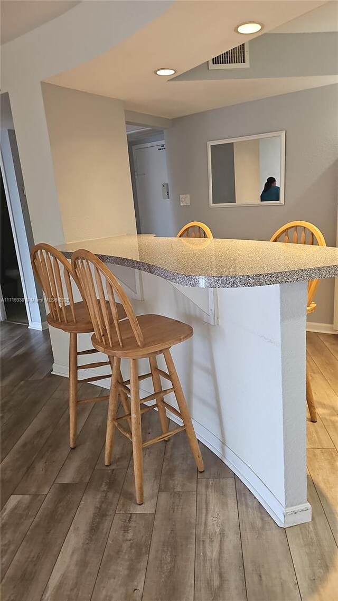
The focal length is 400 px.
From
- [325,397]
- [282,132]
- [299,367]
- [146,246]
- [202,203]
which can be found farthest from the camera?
[202,203]

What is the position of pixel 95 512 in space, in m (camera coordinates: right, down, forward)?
(-0.29, 0.85, 1.62)

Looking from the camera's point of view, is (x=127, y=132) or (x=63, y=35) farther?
(x=127, y=132)

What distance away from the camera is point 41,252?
1.88 m

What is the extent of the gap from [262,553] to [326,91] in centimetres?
298

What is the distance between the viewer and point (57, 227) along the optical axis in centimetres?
258

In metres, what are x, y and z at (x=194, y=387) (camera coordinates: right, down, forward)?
(0.13, 0.44, 2.04)

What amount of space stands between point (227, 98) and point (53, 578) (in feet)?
10.4

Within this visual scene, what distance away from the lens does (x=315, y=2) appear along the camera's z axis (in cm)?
151

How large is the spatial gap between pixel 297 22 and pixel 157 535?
3029mm

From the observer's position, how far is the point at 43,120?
2402mm

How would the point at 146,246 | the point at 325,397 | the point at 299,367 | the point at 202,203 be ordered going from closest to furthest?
the point at 299,367 → the point at 146,246 → the point at 325,397 → the point at 202,203

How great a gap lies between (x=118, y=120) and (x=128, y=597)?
106 inches

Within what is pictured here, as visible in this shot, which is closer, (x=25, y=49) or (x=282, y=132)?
(x=25, y=49)

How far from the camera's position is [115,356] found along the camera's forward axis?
5.26 feet

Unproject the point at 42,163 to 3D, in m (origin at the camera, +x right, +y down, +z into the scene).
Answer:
(-0.79, -0.85, 2.51)

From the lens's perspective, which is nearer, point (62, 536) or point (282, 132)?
point (62, 536)

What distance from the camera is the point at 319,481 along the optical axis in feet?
5.53

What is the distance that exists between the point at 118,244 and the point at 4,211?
2.39 meters

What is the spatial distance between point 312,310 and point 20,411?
180 centimetres

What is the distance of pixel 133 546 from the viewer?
146cm

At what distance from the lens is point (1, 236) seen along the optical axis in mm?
4105

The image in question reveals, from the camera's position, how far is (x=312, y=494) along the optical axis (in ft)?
5.32
